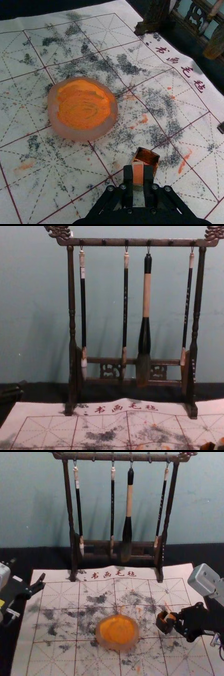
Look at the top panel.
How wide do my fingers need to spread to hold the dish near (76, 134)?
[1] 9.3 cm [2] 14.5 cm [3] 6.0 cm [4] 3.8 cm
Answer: 1
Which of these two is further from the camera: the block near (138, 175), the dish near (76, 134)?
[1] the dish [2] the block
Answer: 1
